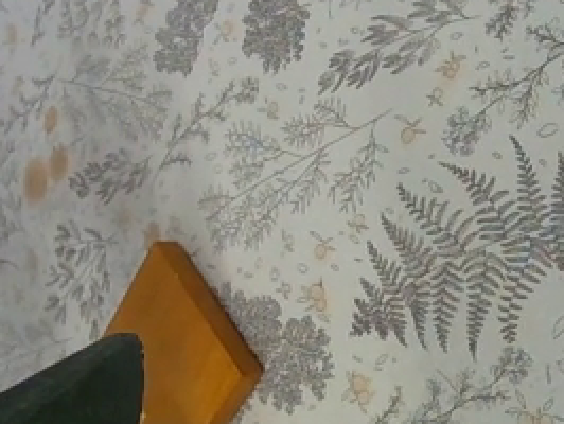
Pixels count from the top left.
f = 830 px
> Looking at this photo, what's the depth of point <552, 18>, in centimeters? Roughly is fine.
Around 38 cm.
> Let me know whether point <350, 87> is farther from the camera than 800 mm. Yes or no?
No.
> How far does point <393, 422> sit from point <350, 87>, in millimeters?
Around 189 mm.
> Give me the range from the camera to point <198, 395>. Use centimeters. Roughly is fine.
Around 53 cm.
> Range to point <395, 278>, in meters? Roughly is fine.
Around 0.45 m.
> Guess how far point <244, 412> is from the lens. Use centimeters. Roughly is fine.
Around 53 cm.
